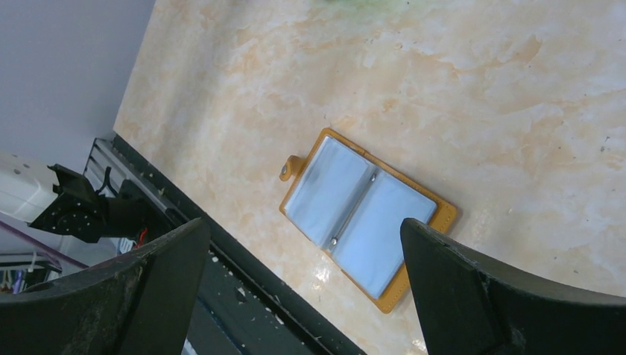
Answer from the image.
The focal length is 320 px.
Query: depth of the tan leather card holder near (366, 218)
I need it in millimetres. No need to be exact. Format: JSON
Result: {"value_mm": 285}
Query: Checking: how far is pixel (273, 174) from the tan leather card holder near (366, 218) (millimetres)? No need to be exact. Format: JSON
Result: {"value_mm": 136}
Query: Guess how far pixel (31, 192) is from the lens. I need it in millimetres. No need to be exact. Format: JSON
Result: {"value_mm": 375}
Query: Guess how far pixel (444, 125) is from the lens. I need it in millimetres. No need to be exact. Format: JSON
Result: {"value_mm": 268}
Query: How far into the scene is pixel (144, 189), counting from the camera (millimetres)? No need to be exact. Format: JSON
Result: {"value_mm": 547}
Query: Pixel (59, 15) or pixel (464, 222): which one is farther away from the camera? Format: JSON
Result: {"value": "pixel (59, 15)"}
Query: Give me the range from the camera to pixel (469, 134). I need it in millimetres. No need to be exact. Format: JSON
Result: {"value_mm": 255}
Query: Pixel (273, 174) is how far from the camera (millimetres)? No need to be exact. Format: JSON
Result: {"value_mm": 376}
